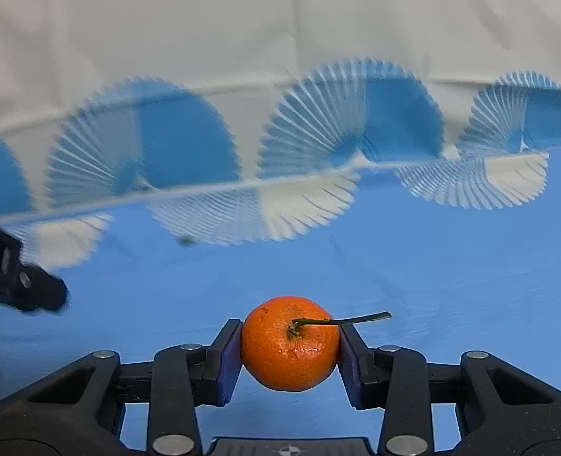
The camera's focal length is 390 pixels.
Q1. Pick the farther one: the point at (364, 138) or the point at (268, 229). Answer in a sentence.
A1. In this photo, of the point at (364, 138) and the point at (268, 229), the more distant one is the point at (364, 138).

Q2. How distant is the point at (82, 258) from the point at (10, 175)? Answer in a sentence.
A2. Taking depth into account, the point at (10, 175) and the point at (82, 258) are 19.4 centimeters apart.

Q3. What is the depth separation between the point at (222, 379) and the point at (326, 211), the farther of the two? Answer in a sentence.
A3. Compared with the point at (222, 379), the point at (326, 211) is farther from the lens by 34.9 centimeters.

